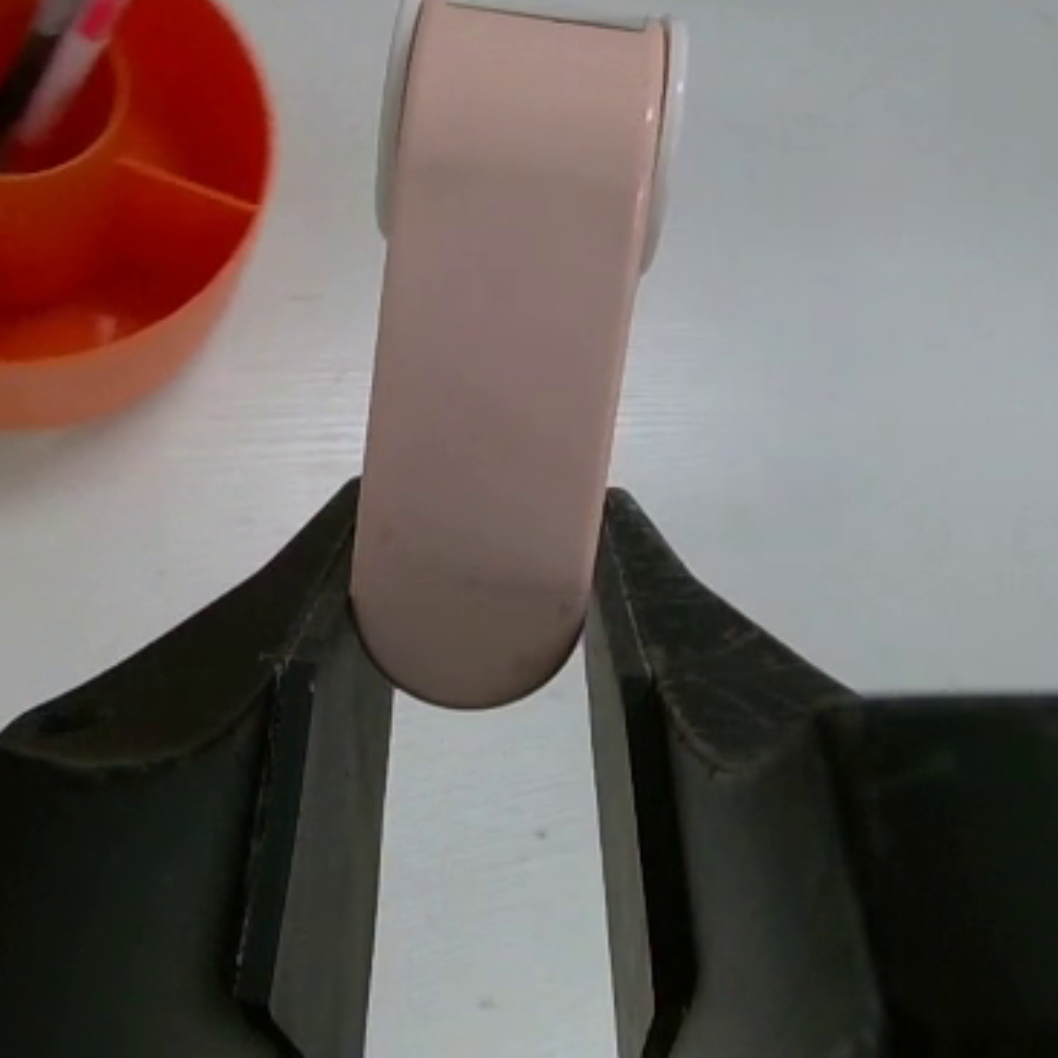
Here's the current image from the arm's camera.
> I need the width of the pale pink correction tape.
Just about 2.1 centimetres.
> Need the pale pink correction tape's length.
Looks like 6.1 centimetres.
> Which one is less deep in the scene, the pale pink correction tape or the orange organiser?
The pale pink correction tape is closer.
